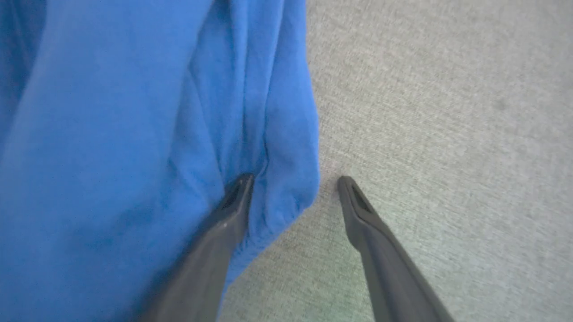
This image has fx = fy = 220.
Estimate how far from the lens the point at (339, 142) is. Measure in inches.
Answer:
The camera is 4.1 in from the point at (339, 142).
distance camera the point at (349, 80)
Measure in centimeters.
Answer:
That's 10.9 cm.
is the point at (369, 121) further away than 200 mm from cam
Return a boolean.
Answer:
false
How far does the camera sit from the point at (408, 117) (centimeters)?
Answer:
Around 11.0 cm.
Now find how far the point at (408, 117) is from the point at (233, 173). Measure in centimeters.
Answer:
Straight line: 8.9 cm.
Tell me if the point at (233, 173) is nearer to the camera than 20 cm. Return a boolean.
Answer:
true
